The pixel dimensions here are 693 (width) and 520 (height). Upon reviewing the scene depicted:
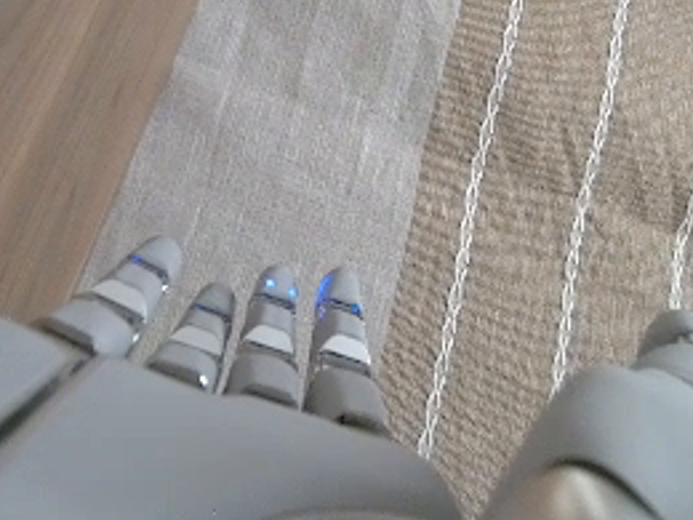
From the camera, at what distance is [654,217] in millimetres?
569

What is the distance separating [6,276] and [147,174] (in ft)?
0.565

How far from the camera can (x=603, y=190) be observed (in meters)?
0.563

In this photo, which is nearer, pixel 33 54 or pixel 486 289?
pixel 33 54

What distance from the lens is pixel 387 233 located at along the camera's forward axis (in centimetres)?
52.9

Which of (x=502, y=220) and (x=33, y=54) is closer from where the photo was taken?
(x=33, y=54)

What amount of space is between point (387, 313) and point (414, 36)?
0.244 m

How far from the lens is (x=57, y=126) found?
1.139 ft

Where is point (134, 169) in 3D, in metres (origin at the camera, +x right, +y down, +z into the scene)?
(-0.177, -0.070, 0.501)

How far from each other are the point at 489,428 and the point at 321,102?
12.03 inches

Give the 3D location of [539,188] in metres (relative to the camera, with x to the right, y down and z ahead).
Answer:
(0.184, -0.063, 0.558)

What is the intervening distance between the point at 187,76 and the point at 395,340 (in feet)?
0.920

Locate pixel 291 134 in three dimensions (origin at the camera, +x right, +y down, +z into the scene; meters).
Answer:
(-0.048, -0.103, 0.529)

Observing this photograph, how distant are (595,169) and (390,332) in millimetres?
248

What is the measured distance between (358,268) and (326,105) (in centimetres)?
14.0

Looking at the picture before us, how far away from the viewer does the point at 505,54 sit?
564mm

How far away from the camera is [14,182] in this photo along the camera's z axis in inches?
12.67

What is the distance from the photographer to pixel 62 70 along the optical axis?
1.084 feet

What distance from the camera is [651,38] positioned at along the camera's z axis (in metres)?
0.592

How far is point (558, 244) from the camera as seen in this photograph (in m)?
0.553
